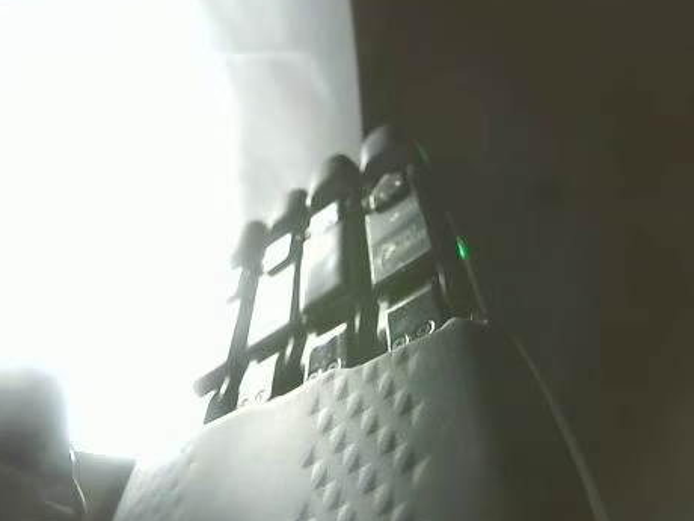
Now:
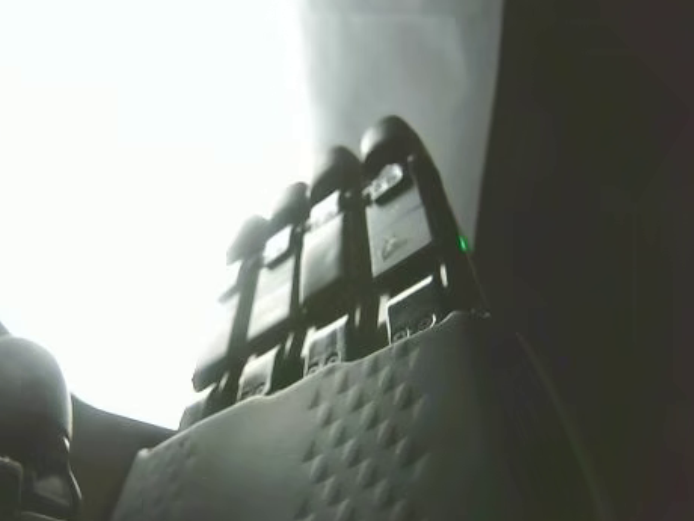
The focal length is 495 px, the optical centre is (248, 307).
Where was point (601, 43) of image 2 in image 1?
[437, 67]
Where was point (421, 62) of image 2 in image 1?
[294, 91]
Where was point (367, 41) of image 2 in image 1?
[247, 75]
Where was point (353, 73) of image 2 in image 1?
[241, 103]
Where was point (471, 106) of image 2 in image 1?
[341, 126]
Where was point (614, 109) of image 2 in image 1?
[457, 121]
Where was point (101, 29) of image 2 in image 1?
[11, 72]
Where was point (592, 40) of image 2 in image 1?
[429, 65]
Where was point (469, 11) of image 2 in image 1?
[327, 46]
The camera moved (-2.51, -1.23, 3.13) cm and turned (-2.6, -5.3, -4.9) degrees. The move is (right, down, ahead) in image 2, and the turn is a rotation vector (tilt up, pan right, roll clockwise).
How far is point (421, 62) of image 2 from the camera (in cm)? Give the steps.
Match in image 1: (294, 91)
Lens distortion: small
Corrected for the turn = (294, 91) rotated by (2.6, 5.3, 4.9) degrees = (362, 67)
Disparity in x = 362 - 421 = -59 px
Pixels from centre = 362 - 248 = 114 px
Depth = (focal length × move right - pixels from centre × move ahead) / disparity = (495 × (-2.51) - 114 × 3.13) / (-59) = (-1242.45 - 356.82) / (-59) = -1599.27 / (-59) = 27.1 cm
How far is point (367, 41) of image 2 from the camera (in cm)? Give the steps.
Match in image 1: (247, 75)
Lens distortion: small
Corrected for the turn = (247, 75) rotated by (2.6, 5.3, 4.9) degrees = (315, 48)
Disparity in x = 315 - 367 = -52 px
Pixels from centre = 315 - 248 = 67 px
Depth = (focal length × move right - pixels from centre × move ahead) / disparity = (495 × (-2.51) - 67 × 3.13) / (-52) = (-1242.45 - 209.71) / (-52) = -1452.16 / (-52) = 27.9 cm
